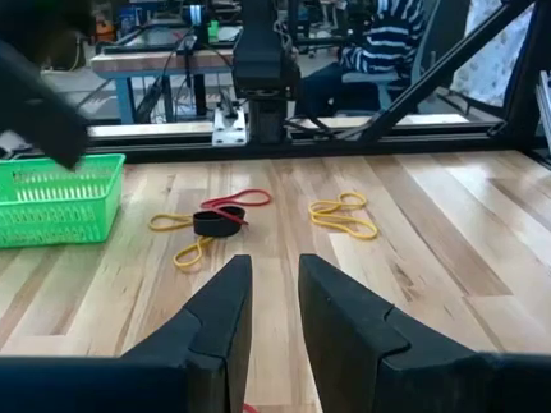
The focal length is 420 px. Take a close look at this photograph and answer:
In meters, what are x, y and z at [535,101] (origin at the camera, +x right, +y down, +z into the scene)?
(0.353, -0.144, 0.591)

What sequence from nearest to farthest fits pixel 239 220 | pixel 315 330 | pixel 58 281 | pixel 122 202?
pixel 315 330, pixel 58 281, pixel 239 220, pixel 122 202

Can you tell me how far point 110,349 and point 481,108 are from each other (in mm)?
3623

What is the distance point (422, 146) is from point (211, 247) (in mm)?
368

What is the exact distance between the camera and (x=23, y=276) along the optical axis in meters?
0.359

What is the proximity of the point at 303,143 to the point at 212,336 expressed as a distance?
0.552 m

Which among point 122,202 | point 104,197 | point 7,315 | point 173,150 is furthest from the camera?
point 173,150

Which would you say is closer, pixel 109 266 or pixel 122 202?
pixel 109 266

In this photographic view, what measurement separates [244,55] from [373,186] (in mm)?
231

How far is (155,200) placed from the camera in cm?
48.9

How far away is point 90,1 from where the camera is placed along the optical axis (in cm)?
19.2

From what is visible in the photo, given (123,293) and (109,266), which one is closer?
(123,293)

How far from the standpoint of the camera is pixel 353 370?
0.231 ft

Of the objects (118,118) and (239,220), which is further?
(118,118)

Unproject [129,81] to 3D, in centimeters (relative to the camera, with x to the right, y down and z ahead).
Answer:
(-57.3, -49.2, 157.6)

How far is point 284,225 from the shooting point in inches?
17.35

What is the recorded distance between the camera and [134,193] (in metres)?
0.506

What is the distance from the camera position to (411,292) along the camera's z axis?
1.150 feet

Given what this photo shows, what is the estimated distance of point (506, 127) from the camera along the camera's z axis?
61.3 cm

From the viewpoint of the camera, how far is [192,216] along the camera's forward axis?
455 mm

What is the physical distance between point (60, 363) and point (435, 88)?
2.022ft

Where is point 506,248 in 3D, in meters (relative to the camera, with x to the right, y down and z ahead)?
(0.216, 0.040, 0.406)

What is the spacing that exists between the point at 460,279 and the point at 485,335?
0.213ft
